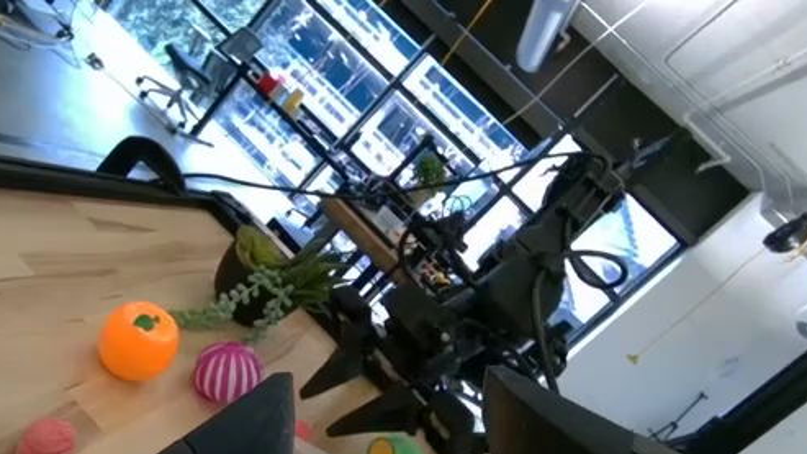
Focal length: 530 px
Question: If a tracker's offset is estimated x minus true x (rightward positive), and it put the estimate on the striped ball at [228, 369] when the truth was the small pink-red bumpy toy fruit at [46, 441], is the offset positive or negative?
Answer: Positive

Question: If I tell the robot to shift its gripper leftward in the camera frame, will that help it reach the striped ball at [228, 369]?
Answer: Yes

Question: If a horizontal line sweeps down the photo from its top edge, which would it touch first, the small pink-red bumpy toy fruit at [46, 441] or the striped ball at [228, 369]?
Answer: The striped ball

